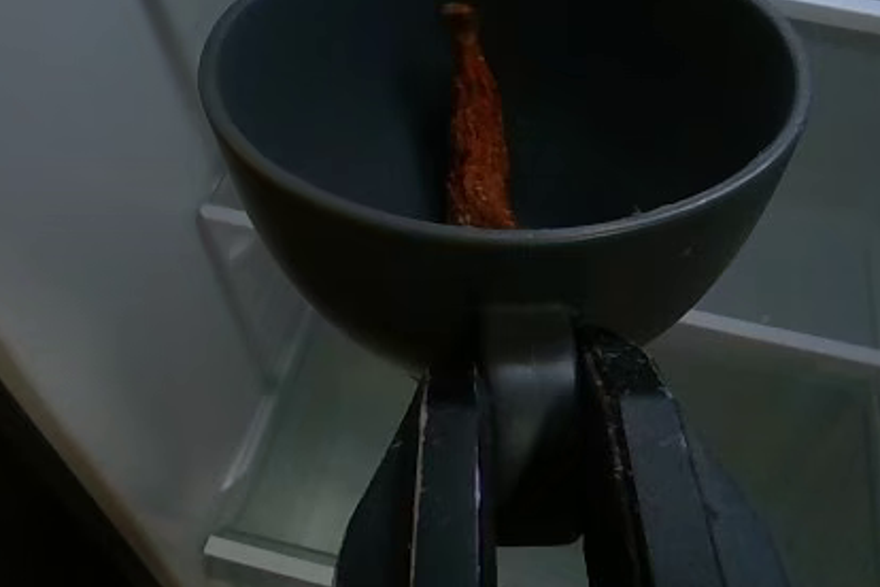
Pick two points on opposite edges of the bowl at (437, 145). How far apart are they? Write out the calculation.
Real size ≈ 7.9 cm
Opposite edges: (230, 168), (809, 105)
Apparent size = √((809 − 230)² + (168 − 105)²) = 582 px
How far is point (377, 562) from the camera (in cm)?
7.3
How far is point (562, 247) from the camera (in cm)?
10.1
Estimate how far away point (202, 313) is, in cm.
49.8
